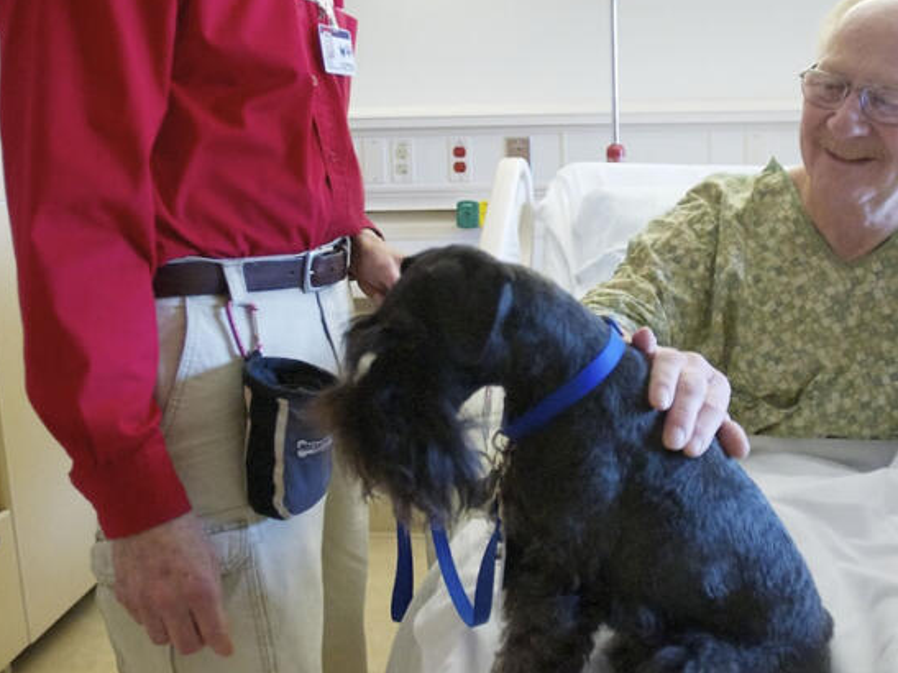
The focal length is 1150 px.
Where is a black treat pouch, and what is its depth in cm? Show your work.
Position in the image: (283, 435)
Endpoints: (278, 357), (288, 516)
Apparent size = sqrt((288 - 278)^2 + (516 - 357)^2) = 159 px
Actual size ≈ 13.9 cm
Distance from the camera = focal length * actual size / apparent size = 1150 * 13.9 / 159 = 100.5 cm
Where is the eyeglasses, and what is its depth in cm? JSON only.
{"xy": [867, 97], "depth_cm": 128.3}
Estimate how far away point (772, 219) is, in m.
1.416
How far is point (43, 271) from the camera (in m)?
0.892
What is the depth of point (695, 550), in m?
0.923
